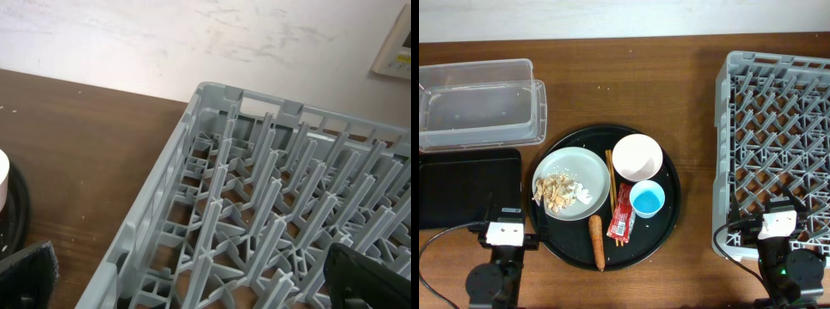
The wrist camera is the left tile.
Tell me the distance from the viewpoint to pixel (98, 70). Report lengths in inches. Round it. about 23 inches
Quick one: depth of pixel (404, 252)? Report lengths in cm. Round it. about 23 centimetres
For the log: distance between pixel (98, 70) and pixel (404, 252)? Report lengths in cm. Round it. about 58 centimetres
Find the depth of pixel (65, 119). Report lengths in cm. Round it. about 46 centimetres
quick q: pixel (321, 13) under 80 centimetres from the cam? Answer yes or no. yes
